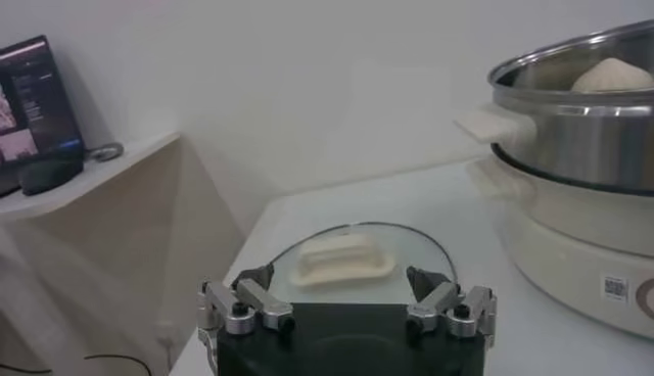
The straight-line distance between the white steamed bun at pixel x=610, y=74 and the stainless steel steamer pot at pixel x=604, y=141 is 189 millimeters.
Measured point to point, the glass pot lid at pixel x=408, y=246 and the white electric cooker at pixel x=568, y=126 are 285 millimeters apart.
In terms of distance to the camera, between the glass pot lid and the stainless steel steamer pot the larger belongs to the glass pot lid.
